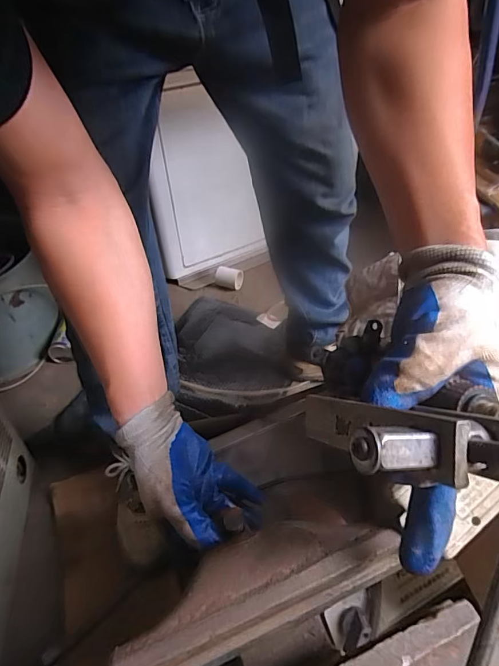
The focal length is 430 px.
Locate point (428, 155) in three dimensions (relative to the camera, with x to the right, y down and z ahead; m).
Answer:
(0.119, -0.118, 0.284)

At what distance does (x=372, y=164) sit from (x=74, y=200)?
0.245 m

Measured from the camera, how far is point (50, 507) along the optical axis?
2.548ft

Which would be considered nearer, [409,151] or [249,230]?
[409,151]

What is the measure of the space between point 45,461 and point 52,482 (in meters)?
0.053

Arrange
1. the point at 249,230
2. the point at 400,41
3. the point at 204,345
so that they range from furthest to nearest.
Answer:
the point at 249,230
the point at 204,345
the point at 400,41

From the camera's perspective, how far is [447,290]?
238mm

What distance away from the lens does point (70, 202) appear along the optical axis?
1.180ft

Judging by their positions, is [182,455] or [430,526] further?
[182,455]

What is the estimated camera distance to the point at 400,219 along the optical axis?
0.299 metres

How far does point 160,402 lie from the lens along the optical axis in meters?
0.398

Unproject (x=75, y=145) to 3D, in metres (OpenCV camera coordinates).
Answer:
(-0.139, -0.149, 0.340)

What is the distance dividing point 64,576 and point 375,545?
623 millimetres

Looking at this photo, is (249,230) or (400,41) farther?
(249,230)

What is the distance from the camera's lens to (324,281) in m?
0.815

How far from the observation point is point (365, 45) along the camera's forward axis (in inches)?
12.22

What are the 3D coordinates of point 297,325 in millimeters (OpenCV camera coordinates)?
(97, -14, 853)

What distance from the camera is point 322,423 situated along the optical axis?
0.769 feet

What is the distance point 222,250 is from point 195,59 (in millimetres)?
773

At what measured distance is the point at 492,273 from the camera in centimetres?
25.5

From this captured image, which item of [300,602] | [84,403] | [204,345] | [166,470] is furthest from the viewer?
[204,345]

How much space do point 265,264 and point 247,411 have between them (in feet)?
1.684
